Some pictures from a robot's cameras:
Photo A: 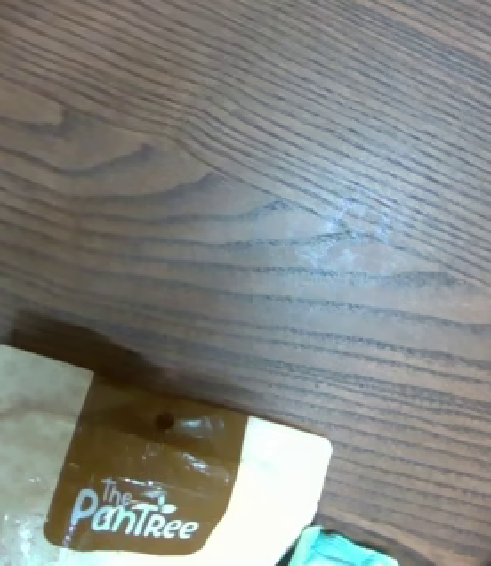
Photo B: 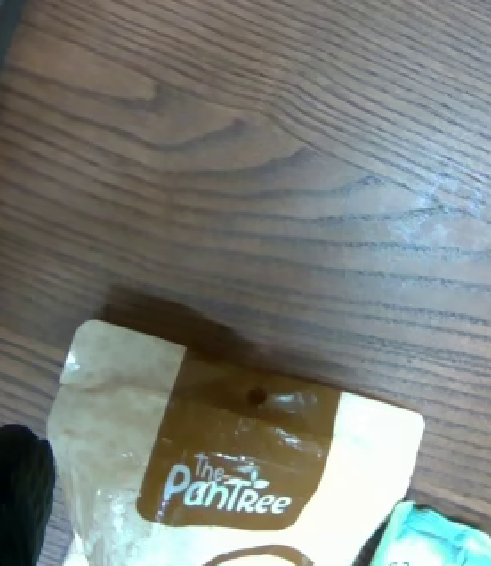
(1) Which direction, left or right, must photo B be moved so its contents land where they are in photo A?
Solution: Left.
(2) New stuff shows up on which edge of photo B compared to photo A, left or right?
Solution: Left.
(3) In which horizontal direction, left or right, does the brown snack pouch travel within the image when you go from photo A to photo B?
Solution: Right.
